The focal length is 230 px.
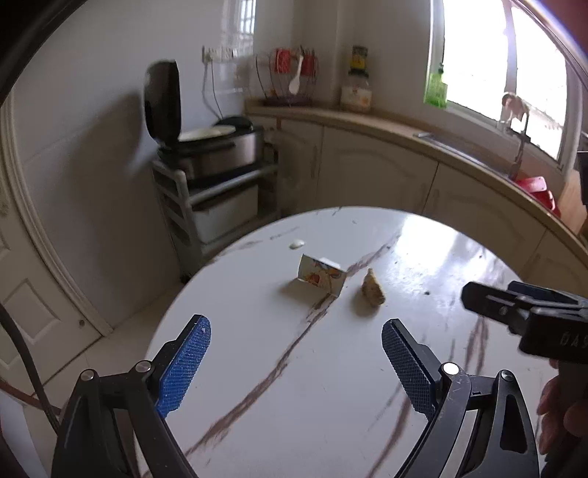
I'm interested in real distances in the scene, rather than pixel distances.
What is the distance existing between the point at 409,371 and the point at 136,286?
1.281 metres

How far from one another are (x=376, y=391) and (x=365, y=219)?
0.286m

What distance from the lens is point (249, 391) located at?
0.589ft

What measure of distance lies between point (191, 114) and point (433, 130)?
119.7 centimetres

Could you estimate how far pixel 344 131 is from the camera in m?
0.767

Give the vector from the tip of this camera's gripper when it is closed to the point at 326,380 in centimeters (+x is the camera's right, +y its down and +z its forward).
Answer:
(3.0, 7.3, 6.1)

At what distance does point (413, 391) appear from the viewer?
0.243 ft

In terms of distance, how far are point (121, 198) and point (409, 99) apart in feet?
4.877

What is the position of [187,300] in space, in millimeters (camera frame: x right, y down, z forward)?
(-119, 47, 247)

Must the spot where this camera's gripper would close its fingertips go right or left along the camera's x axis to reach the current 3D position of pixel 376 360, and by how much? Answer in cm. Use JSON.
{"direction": "right", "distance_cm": 8.1}

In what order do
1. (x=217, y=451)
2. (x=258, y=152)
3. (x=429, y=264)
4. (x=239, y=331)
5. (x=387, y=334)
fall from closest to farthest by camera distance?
(x=387, y=334) → (x=217, y=451) → (x=239, y=331) → (x=429, y=264) → (x=258, y=152)

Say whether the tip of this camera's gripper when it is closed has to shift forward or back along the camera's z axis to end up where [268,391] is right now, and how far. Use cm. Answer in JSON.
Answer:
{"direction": "forward", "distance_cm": 5.0}

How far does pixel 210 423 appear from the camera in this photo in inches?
6.03

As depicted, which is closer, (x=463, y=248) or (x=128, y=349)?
(x=463, y=248)

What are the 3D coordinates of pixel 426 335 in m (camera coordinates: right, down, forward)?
(0.148, 0.085, 0.226)

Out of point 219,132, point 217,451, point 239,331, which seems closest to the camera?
point 217,451

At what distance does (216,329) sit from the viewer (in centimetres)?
22.3

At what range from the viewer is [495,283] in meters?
0.288

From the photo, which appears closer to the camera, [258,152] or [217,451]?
[217,451]

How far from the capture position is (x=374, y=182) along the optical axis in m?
0.798

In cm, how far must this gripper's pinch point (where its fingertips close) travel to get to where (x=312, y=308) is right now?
12.3

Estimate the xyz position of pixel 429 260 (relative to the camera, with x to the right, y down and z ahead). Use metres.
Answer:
(0.207, 0.003, 0.321)

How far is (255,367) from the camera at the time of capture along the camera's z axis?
19.7 centimetres

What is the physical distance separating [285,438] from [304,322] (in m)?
0.118

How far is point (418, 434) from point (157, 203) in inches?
45.29

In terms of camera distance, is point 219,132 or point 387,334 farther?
point 219,132

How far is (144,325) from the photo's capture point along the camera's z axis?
0.992 m
